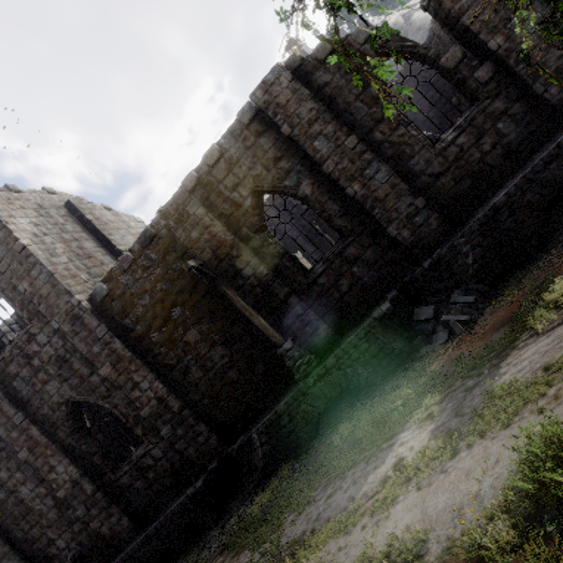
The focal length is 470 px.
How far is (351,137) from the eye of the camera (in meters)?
13.6

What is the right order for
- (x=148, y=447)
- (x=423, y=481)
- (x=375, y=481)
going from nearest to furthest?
1. (x=423, y=481)
2. (x=375, y=481)
3. (x=148, y=447)

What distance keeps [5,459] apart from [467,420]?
17.1m

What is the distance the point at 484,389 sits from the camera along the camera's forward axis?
8057 mm

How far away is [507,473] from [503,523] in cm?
76

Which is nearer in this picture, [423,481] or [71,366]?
[423,481]

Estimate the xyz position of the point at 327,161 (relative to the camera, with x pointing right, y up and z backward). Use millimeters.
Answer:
(1355, 3528, -13862)

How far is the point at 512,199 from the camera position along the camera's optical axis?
11.7 meters

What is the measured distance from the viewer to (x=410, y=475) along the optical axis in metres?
7.77

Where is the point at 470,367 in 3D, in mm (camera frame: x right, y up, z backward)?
(3659, -1665, -9129)

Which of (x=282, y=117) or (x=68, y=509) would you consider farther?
(x=68, y=509)

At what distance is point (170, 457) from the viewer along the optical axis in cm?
1642

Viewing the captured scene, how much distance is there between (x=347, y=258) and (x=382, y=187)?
2.35 metres

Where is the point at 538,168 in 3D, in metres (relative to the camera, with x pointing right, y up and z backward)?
(6.23, 2.74, -11.48)

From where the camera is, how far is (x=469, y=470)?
6560 millimetres

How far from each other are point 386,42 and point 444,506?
12.2 meters

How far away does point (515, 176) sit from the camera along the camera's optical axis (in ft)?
42.2

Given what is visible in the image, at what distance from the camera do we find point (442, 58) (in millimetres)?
13265

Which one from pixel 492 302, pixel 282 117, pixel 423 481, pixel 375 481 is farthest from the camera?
pixel 282 117

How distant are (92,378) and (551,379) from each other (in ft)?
47.3

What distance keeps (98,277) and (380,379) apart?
1176 centimetres

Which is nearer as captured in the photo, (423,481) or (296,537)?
(423,481)

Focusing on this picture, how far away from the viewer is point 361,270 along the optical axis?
47.6ft
